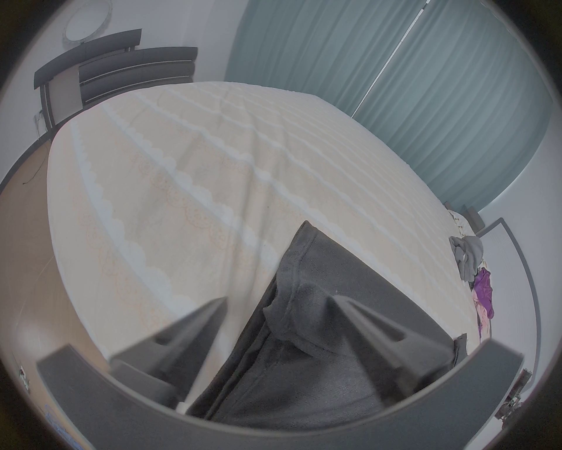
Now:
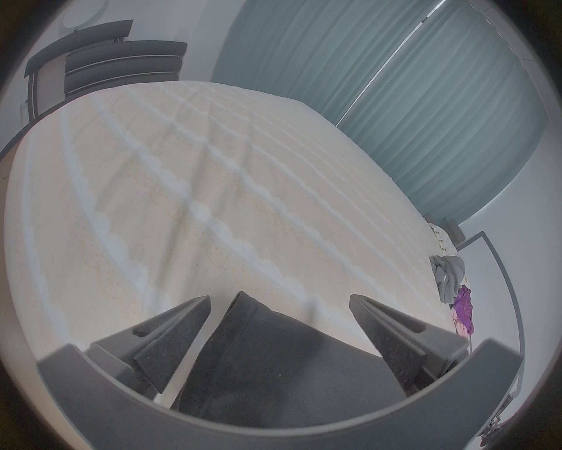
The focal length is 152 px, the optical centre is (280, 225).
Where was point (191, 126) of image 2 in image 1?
[235, 117]
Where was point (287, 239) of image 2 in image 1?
[326, 199]
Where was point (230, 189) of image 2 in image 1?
[279, 162]
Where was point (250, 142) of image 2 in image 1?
[284, 130]
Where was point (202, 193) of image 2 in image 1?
[260, 164]
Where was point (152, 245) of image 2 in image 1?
[230, 195]
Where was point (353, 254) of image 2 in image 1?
[377, 219]
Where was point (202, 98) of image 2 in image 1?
[235, 96]
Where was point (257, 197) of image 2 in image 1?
[299, 170]
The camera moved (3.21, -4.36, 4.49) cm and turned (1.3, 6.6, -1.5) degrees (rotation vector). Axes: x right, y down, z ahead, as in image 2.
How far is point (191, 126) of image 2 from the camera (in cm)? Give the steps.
Match in image 1: (235, 117)
Lens distortion: too large to triangulate
Depth ~ 18.7 cm
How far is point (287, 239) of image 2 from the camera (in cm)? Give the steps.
Match in image 1: (326, 199)
Lens distortion: small
Without the rotation = (326, 199) rotated by (-1.3, -6.6, 1.5) degrees = (308, 204)
Parallax in y = 204 - 239 = -35 px
Pixels from centre = 204 - 225 = -21 px
Depth = (focal length * move down - pixels from centre * move ahead) / parallax = (152 * (-4.36) - (-21) * 4.49) / (-35) = (-662.72 - (-94.29)) / (-35) = -568.43 / (-35) = 16.2 cm
